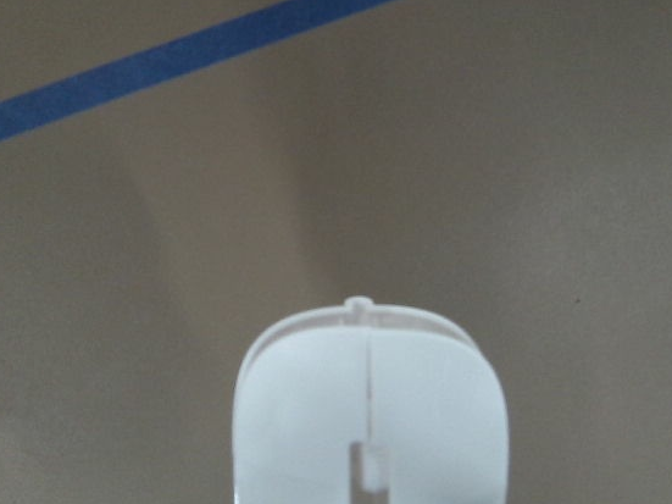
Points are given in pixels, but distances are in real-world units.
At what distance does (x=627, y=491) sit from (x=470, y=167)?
0.156 meters

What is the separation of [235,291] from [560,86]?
138 millimetres

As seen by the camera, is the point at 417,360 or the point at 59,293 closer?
the point at 417,360

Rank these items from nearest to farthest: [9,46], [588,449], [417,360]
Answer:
1. [417,360]
2. [9,46]
3. [588,449]

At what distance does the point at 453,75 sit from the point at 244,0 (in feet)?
0.244

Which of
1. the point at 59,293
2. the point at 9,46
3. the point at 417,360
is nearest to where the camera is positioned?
the point at 417,360

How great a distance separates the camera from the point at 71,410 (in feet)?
0.663

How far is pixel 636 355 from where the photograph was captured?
0.233 meters

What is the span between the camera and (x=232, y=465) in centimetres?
22.1

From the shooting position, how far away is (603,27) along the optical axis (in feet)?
0.666

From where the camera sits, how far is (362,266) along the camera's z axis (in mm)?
209

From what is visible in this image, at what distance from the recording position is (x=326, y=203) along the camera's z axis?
0.200 m

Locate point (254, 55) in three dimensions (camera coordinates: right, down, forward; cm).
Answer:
(-2.6, -6.4, 18.2)

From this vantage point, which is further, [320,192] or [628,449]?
[628,449]

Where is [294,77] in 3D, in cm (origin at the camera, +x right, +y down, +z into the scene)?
(-1.4, -5.8, 18.6)

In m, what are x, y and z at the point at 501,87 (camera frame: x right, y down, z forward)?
(0.059, -0.058, 0.202)

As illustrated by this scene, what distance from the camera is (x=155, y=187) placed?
0.187m

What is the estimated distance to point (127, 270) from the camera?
0.633 ft

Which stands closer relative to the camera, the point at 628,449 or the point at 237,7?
the point at 237,7

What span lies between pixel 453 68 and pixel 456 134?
2.3 cm

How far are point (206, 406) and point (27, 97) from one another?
123mm

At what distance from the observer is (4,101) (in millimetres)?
171

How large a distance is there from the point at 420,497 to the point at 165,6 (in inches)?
6.17
